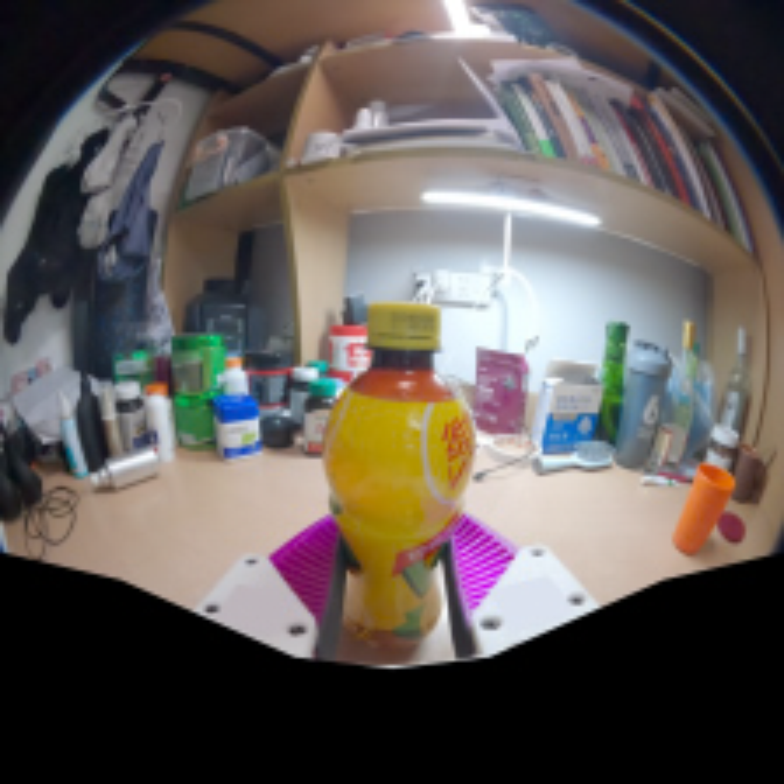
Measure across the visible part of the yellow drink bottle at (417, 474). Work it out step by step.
Physical size ≈ 4.6 cm
Opposite edges: (327, 474), (470, 474)
Size in the image = 470 − 327 = 143 px
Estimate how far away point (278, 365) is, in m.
0.518
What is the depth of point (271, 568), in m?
0.084
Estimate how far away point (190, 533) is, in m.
0.230
